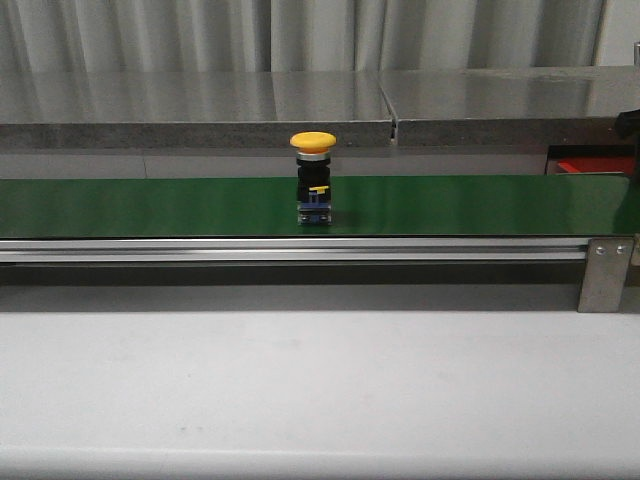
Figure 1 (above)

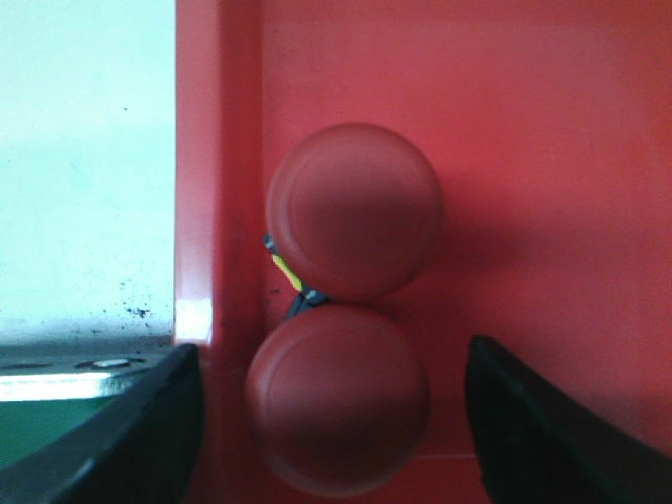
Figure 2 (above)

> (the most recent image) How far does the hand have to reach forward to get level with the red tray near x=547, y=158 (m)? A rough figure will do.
0.09
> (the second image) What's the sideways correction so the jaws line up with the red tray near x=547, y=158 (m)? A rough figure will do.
0.08 to the right
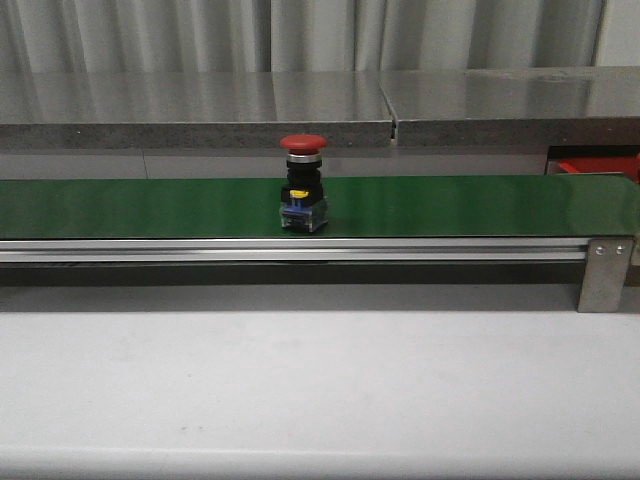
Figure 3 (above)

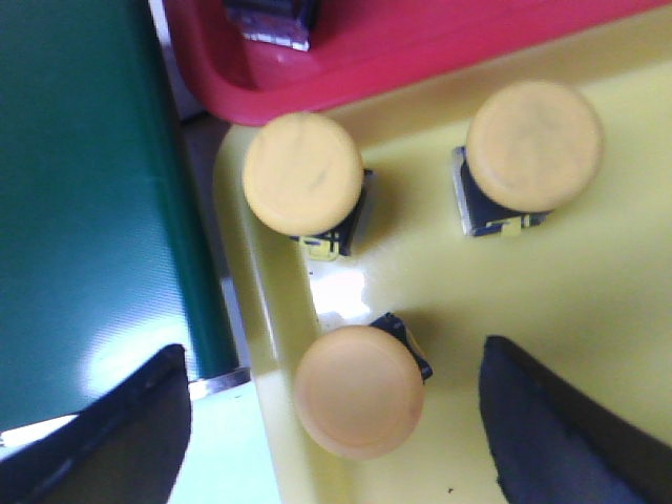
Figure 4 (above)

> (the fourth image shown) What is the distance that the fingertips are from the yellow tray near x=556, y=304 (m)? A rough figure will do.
0.13
